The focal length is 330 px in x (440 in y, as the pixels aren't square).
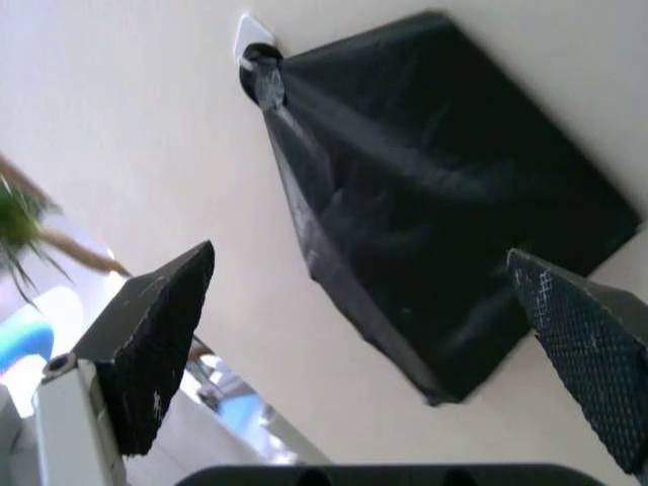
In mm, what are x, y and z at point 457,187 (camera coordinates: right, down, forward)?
(142, -45, 340)

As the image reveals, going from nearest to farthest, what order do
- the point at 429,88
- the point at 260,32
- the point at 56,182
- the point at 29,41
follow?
the point at 429,88 < the point at 260,32 < the point at 29,41 < the point at 56,182

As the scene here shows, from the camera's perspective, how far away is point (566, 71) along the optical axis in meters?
0.30

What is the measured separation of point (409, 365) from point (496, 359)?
4.35 inches

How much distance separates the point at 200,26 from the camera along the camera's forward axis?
0.42 metres

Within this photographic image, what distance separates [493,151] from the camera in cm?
31.5

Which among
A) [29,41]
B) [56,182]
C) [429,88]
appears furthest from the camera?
[56,182]

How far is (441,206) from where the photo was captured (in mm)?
352

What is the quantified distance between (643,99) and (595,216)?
3.22 inches

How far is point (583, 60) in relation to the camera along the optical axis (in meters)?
0.29

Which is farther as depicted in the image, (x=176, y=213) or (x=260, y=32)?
(x=176, y=213)

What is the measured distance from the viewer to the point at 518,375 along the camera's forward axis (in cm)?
47.5

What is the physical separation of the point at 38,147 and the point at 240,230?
45.2cm

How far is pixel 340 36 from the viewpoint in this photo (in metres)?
0.36

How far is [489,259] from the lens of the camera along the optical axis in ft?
1.15

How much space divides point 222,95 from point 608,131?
0.44 meters

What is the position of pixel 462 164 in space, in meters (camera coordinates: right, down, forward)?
(0.142, -0.061, 0.329)

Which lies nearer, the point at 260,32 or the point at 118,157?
the point at 260,32

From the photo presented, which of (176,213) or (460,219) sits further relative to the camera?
(176,213)

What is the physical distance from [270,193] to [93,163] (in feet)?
1.24

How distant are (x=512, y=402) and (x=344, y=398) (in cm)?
30.5

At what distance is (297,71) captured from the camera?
348 mm

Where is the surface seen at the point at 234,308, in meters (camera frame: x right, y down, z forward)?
(-0.176, 0.097, 0.672)
